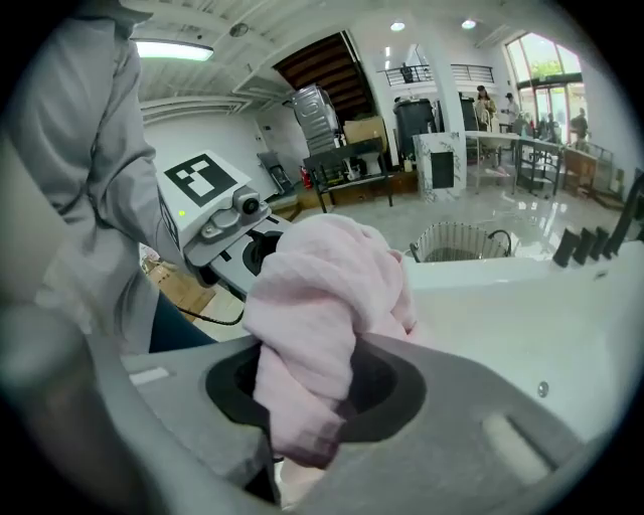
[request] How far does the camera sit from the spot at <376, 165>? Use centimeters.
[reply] 216.7 cm.
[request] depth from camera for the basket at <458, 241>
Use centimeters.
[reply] 59.6 cm.
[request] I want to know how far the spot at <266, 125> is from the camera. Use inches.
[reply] 128.4 in.
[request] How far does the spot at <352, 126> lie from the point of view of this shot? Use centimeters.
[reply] 171.3 cm.
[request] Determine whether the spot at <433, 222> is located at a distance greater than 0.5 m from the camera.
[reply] Yes.
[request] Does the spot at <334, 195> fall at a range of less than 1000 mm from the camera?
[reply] No.
